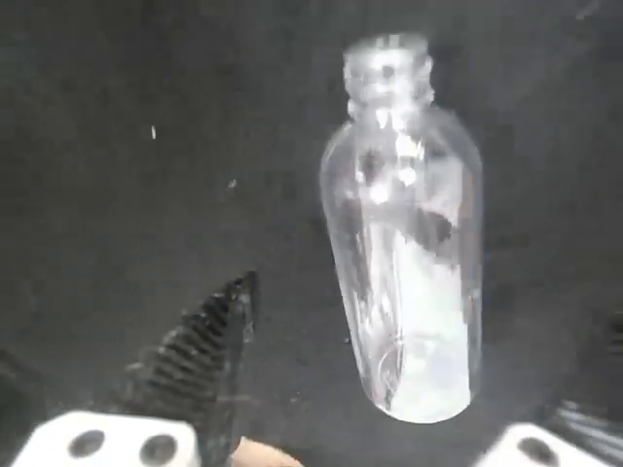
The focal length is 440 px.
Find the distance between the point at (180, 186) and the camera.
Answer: 139 mm
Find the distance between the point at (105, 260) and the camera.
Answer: 159 mm
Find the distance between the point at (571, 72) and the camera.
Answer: 110 mm
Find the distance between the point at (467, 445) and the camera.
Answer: 207 mm
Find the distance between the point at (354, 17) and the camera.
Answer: 107 mm
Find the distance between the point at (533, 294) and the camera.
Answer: 153 mm
